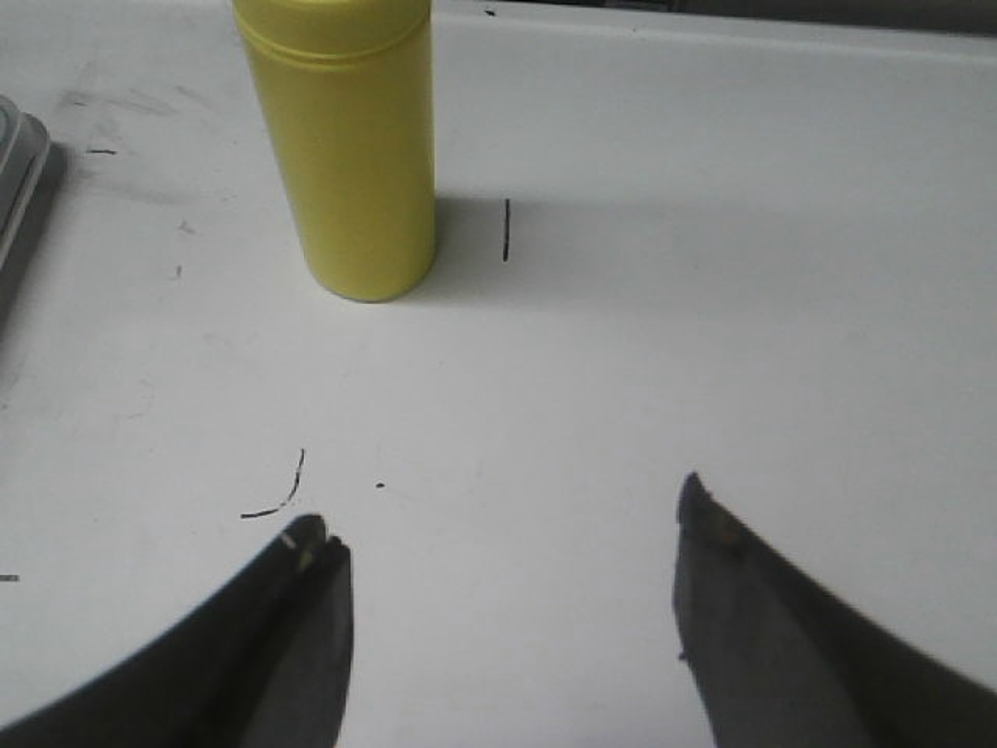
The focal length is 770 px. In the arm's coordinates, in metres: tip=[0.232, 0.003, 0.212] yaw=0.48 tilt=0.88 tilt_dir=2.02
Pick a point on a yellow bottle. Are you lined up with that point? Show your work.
Yellow bottle: at (340, 66)
Spot straight below the gripper: (495, 703)
Gap right in the image ≈ -0.047 m
Gap up in the image ≈ 0.163 m
Image right, in the arm's axes = (cos(yaw), sin(yaw)) = (cos(0.48), sin(0.48)) = (0.887, 0.462)
Image up, in the arm's axes = (-sin(yaw), cos(yaw)) = (-0.462, 0.887)
Move = gap right * image right + gap up * image up = -0.047 * (0.887, 0.462) + 0.163 * (-0.462, 0.887) = (-0.117, 0.123) m
Target = tip + move = (0.232, 0.003) + (-0.117, 0.123) = (0.115, 0.126) m
Length of the move = sqrt((-0.117)^2 + 0.123^2) = 0.170 m
Lined up (within 0.02 m)? 0.170 >= 0.02, so no
